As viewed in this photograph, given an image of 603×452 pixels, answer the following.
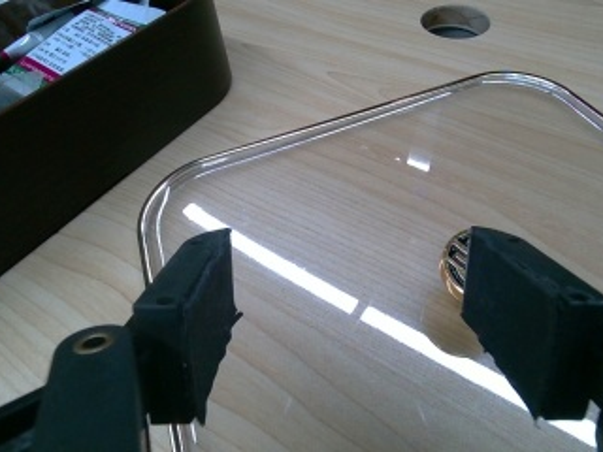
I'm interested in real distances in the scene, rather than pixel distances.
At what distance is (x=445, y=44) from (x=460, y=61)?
0.074ft

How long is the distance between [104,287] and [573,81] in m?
0.290

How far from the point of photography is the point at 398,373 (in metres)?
0.153

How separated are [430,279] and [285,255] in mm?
65

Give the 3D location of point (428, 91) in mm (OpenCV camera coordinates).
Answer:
(79, -83, 251)

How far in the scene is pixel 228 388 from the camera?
6.14 inches

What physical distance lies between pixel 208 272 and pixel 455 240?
10.3 centimetres

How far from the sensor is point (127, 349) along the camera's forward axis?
6.3 centimetres

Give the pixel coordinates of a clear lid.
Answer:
(368, 177)

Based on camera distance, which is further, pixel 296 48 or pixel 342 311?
pixel 296 48

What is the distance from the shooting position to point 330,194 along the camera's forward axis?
0.209 m

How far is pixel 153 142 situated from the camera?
0.764 feet

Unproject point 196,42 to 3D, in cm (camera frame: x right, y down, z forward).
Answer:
(-5.8, -10.1, 22.7)

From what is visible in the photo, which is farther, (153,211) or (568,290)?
(153,211)

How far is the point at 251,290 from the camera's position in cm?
18.0

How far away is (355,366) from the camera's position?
6.16 inches

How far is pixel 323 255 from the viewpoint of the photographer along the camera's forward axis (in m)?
0.188

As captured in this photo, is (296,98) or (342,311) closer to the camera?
(342,311)
